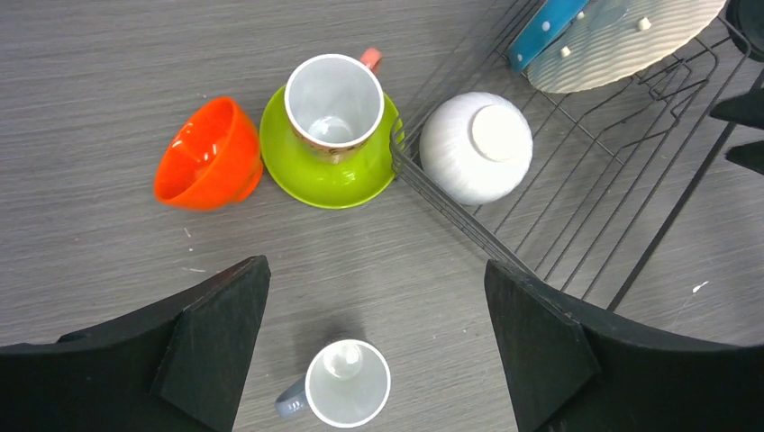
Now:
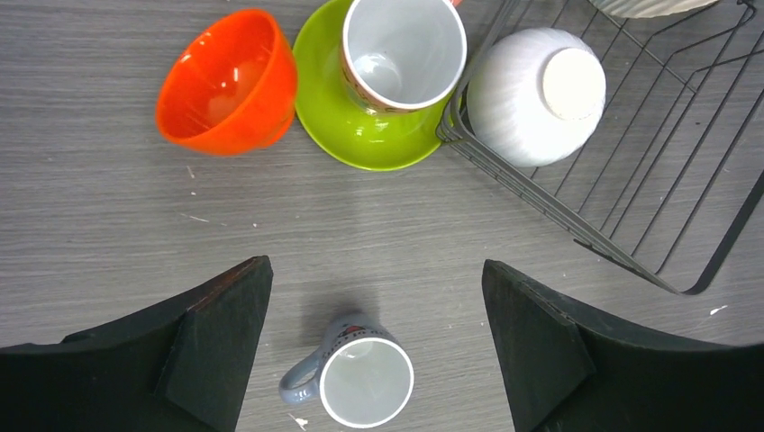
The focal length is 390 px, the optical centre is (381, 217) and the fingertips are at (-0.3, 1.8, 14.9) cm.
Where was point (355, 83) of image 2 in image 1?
[301, 136]
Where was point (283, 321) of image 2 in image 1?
[279, 351]
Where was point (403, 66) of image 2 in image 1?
[349, 120]
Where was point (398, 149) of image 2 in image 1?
[357, 187]
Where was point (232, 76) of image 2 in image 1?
[212, 150]
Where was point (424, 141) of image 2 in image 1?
[379, 177]
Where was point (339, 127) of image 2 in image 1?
[304, 177]
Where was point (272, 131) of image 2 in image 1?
[244, 185]
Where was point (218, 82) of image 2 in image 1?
[202, 157]
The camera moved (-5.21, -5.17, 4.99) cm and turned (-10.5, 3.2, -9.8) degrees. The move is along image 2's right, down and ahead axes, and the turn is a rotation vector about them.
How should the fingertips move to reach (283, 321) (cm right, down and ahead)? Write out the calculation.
In image 1: (279, 351)
Lens distortion: small
With the camera's turn undone = (279, 351) rotated by (10.5, -3.2, 9.8) degrees = (245, 257)
Parallax in y = 257 - 321 = -64 px
Pixels from centre = 257 - 217 = 40 px
Depth = (focal length · move down - pixels from centre · move ahead) / parallax = (390 · (-5.17) - 40 · 4.99) / (-64) = (-2016.3 - 199.6) / (-64) = -2215.9 / (-64) = 34.6 cm
Right of the camera = (x - centre x) · depth / focal length = (283 - 381) · 34.6 / 390 = -8.7 cm
Down from the camera = (y - centre y) · depth / focal length = (321 - 217) · 34.6 / 390 = 9.2 cm
Offset = (right, down, depth) - fingertips = (-8.7, 9.2, 34.6) - (-0.3, 1.8, 14.9) = (-8.4, 7.4, 19.7) cm
Between the fingers? no
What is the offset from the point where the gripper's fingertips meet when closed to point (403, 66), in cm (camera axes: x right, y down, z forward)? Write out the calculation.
In image 1: (349, 120)
Lens distortion: small
With the camera's turn undone = (349, 120) rotated by (10.5, -3.2, 9.8) degrees = (349, 33)
Parallax in x = 349 - 403 = -54 px
Pixels from centre = 349 - 381 = -32 px
Depth = (focal length · move right - pixels from centre · move ahead) / parallax = (390 · (-5.21) - (-32) · 4.99) / (-54) = (-2031.9 - (-159.68)) / (-54) = -1872.22 / (-54) = 34.7 cm
Right of the camera = (x - centre x) · depth / focal length = (403 - 381) · 34.7 / 390 = 2.0 cm
Down from the camera = (y - centre y) · depth / focal length = (66 - 217) · 34.7 / 390 = -13.4 cm
Offset = (right, down, depth) - fingertips = (2.0, -13.4, 34.7) - (-0.3, 1.8, 14.9) = (2.3, -15.2, 19.8) cm
Between the fingers? no
